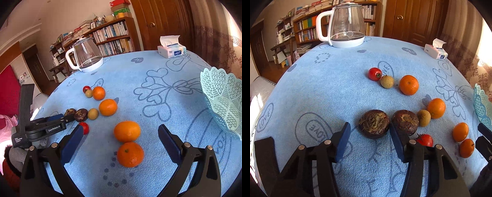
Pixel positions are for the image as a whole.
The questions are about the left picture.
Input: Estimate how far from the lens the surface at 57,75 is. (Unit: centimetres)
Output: 258.6
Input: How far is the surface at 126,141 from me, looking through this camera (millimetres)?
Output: 139
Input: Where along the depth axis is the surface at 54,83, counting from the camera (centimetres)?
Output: 304.5
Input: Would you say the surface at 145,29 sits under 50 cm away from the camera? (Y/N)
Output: N
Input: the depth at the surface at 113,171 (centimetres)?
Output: 11.3
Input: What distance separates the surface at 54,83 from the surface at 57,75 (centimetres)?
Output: 71.2
